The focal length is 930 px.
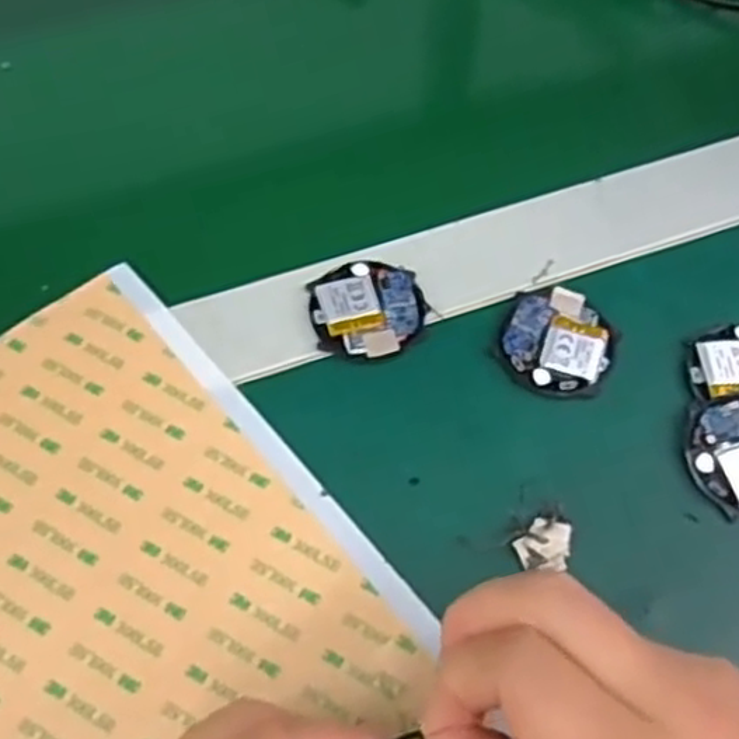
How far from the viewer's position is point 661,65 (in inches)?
25.96

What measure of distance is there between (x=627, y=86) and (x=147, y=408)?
0.47 metres

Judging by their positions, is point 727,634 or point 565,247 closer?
point 727,634

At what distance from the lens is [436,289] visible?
1.199ft

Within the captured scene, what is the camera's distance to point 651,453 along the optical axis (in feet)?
1.11

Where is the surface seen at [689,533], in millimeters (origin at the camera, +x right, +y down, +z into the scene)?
(111, 57, 328)

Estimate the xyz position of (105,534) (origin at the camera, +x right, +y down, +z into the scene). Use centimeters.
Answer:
(-9.0, 5.7, 31.7)

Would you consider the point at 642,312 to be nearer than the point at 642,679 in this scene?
No

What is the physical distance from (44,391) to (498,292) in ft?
0.58

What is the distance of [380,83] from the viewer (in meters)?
0.66

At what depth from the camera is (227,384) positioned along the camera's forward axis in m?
0.34

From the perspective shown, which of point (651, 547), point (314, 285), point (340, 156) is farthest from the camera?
point (340, 156)

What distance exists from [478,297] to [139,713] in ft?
0.63

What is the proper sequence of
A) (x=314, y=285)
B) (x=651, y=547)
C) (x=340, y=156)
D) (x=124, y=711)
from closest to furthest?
(x=124, y=711) → (x=651, y=547) → (x=314, y=285) → (x=340, y=156)

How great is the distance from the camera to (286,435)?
0.34 meters

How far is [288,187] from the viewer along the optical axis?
0.68 meters

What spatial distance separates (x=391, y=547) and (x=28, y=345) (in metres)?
0.16

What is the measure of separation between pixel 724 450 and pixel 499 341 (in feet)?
0.29

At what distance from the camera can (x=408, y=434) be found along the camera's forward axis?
1.108ft

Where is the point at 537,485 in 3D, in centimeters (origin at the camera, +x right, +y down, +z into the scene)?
(5.9, 4.1, 33.2)

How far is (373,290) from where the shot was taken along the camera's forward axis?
0.36 meters

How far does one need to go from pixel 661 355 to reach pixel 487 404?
71 millimetres

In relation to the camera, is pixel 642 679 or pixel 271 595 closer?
pixel 642 679
